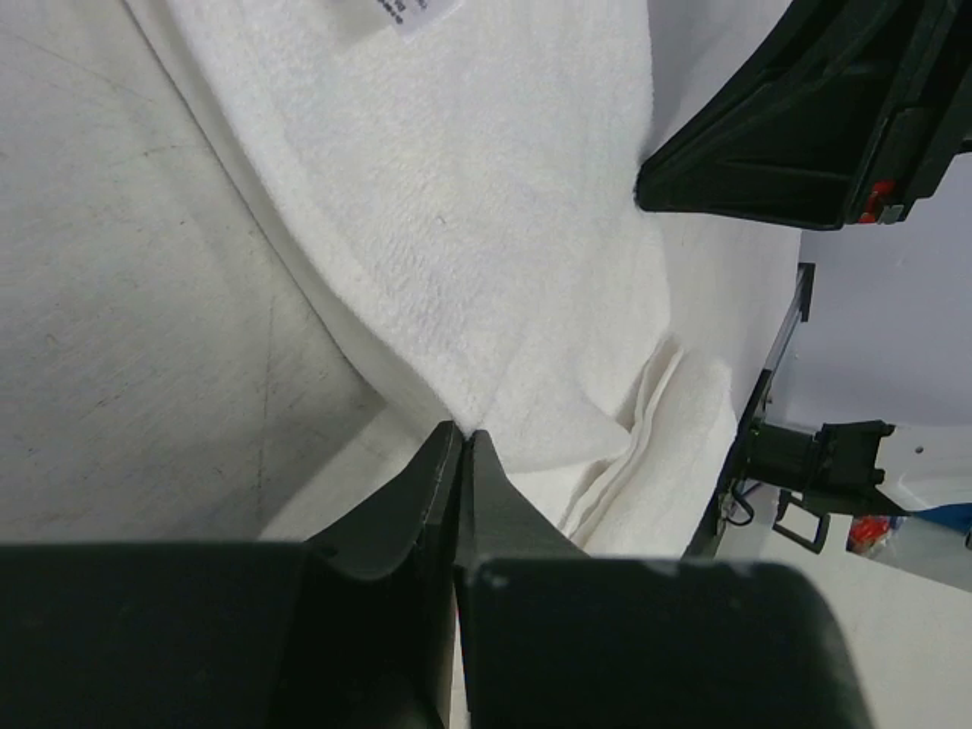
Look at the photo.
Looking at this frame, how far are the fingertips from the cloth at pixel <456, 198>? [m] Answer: 0.065 m
